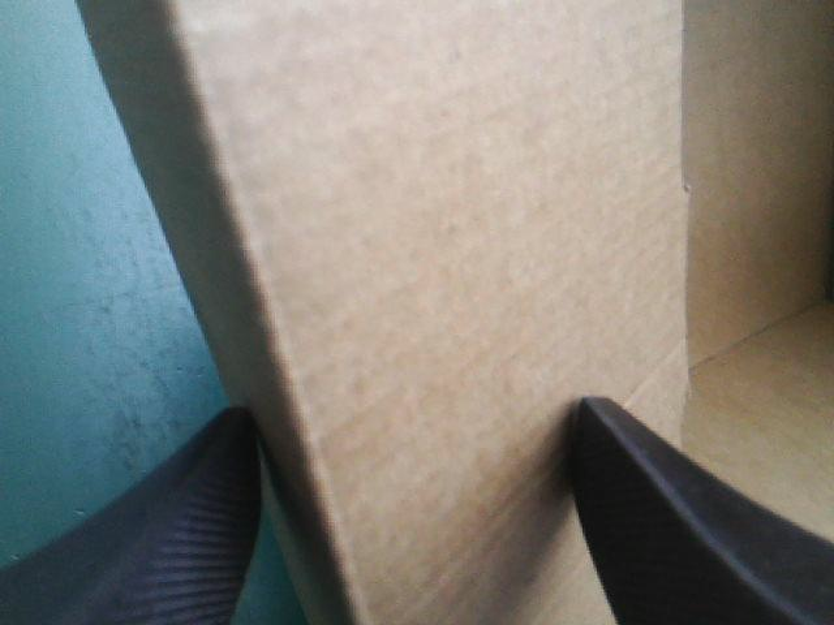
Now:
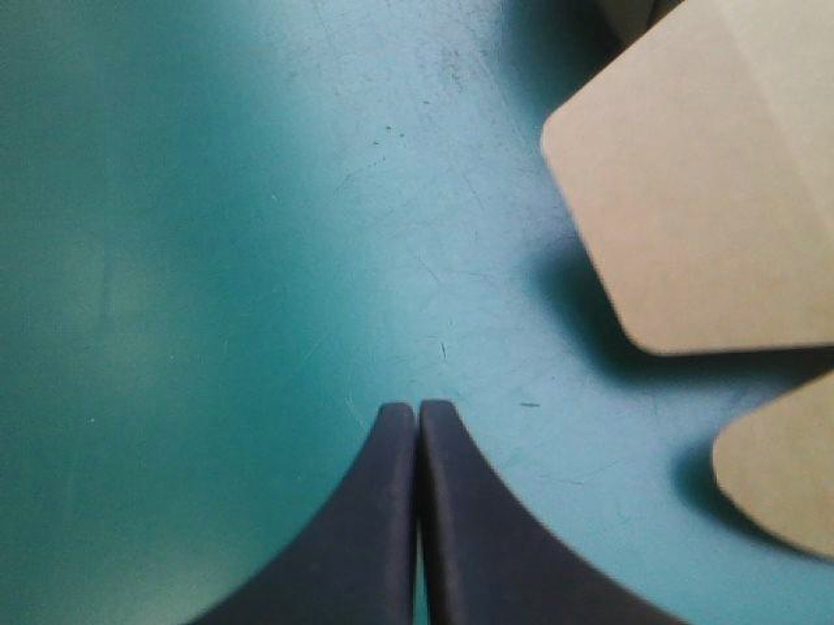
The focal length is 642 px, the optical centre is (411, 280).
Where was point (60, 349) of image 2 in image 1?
out of view
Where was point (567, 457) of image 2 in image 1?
out of view
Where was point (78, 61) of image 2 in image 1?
out of view
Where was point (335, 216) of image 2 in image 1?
out of view
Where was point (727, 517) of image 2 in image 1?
out of view
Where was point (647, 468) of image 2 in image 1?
out of view
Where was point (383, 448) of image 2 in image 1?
on the gripper
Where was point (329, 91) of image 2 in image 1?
out of view
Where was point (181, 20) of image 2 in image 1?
out of view
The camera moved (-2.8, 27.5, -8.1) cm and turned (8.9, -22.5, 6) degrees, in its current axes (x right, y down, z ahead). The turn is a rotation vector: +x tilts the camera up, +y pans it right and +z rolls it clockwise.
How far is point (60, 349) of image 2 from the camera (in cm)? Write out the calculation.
Same point in image 1: out of view, so can't triangulate
Estimated depth ≈ 35.9 cm
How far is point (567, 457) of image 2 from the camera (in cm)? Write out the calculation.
Same point in image 1: out of view, so can't triangulate
Estimated depth ≈ 30.3 cm
